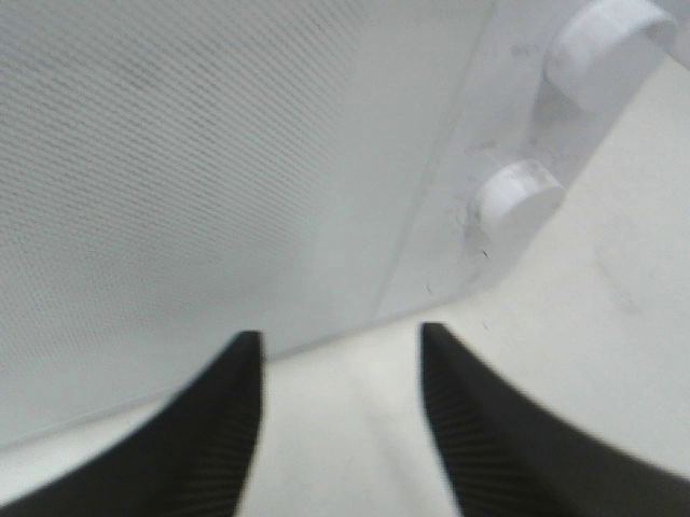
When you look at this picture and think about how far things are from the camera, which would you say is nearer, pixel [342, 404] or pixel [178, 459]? pixel [178, 459]
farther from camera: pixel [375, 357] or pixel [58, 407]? pixel [375, 357]
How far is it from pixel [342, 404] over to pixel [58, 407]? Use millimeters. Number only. 131
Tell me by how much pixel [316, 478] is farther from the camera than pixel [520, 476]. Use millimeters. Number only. 188
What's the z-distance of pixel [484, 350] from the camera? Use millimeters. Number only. 302
